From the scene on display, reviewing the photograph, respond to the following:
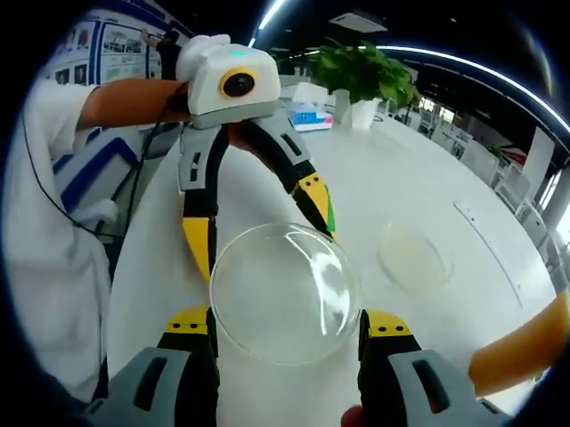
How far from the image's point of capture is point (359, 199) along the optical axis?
10.00 inches

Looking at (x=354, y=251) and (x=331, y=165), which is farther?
(x=331, y=165)

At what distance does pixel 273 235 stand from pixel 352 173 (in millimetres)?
224

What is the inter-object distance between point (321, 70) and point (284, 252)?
544mm

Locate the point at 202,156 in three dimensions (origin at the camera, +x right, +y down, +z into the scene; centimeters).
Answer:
(-7.3, -5.1, 13.3)

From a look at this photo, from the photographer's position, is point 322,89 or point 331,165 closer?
point 331,165

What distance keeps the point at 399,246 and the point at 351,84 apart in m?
0.470

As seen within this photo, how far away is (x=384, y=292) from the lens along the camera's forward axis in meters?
0.152

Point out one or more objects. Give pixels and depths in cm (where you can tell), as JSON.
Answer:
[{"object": "white table", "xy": [419, 169], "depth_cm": 39.7}, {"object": "blue box", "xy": [312, 115], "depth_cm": 42.0}, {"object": "clear round Petri dish lid", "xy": [285, 293]}, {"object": "potted plant", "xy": [364, 75], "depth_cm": 37.9}]

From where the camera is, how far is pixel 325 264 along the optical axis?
0.140 m

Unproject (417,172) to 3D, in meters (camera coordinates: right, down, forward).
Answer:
(0.301, -0.116, 0.379)

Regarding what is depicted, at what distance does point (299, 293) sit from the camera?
0.125 m

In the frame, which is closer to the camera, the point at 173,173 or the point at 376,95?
the point at 173,173

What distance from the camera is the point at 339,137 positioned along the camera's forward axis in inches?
17.93

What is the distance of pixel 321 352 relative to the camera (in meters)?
0.096

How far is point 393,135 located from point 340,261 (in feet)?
2.336

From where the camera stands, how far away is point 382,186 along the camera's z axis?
0.966ft

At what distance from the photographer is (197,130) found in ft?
0.449
